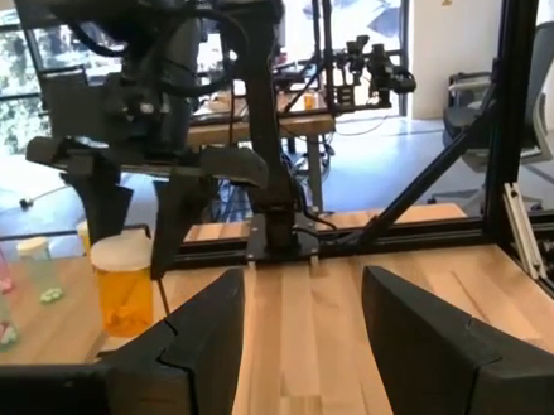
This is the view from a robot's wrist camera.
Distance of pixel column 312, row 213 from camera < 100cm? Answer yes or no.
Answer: yes
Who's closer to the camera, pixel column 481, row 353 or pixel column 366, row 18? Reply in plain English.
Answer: Pixel column 481, row 353 sits closer.
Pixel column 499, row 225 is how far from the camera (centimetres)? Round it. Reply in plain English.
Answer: I'd estimate 69cm.
